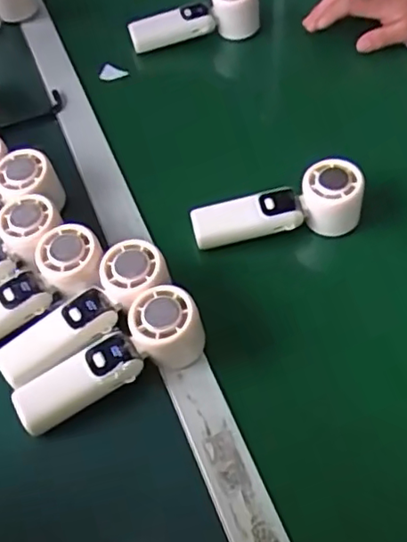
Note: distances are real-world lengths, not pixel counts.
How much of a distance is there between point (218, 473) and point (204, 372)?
0.293ft

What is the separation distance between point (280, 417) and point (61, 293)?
0.252 meters

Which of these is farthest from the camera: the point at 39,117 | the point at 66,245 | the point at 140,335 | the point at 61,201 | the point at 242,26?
the point at 242,26

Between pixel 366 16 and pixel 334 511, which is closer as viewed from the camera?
pixel 334 511

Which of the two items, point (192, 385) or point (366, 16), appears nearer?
point (192, 385)

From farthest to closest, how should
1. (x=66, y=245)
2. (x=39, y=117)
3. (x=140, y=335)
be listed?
(x=39, y=117), (x=66, y=245), (x=140, y=335)

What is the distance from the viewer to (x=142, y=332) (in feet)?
1.627

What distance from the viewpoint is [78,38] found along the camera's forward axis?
845mm

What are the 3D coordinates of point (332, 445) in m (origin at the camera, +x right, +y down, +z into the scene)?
(0.135, 0.183, 0.633)

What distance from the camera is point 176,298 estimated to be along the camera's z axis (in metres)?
0.505

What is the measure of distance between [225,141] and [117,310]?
61.9 centimetres

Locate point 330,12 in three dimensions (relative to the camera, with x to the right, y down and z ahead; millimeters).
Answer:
(154, -312, 749)

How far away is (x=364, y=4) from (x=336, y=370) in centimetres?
45.0

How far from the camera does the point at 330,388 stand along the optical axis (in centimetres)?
61.0

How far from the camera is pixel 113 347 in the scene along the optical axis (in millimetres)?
500

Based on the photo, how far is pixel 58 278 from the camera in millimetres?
538

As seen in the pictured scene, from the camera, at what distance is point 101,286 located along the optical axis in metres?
0.536

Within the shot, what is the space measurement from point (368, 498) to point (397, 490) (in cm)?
3.3

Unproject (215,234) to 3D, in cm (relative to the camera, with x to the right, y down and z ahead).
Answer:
(1.1, -3.5, 58.9)

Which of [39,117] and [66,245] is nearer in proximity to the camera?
[66,245]

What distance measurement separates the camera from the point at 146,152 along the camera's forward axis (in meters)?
1.087

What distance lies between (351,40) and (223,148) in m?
0.357

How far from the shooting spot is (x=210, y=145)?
1081 mm
